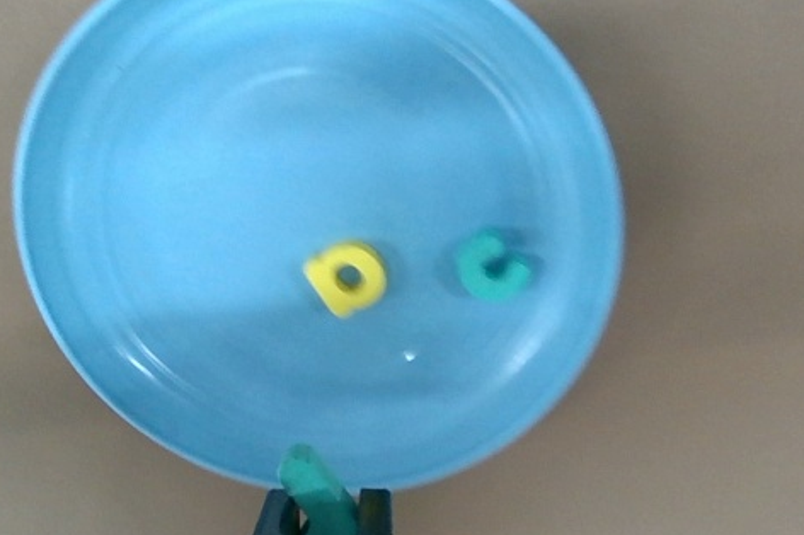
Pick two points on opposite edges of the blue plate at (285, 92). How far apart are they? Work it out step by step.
Real span ≈ 19.3 cm
Edges: (16, 207), (620, 207)
Span in pixels = 620 - 16 = 604 px
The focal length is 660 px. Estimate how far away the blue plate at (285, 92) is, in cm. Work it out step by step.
Depth = focal length · real span / span in pixels = 660 · 19.3 / 604 = 21.1 cm
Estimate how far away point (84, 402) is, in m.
0.275
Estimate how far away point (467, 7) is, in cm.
18.9
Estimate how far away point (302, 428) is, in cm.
26.1
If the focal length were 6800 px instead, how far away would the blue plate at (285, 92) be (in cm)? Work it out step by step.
Depth = focal length · real span / span in pixels = 6800 · 19.3 / 604 = 217.3 cm
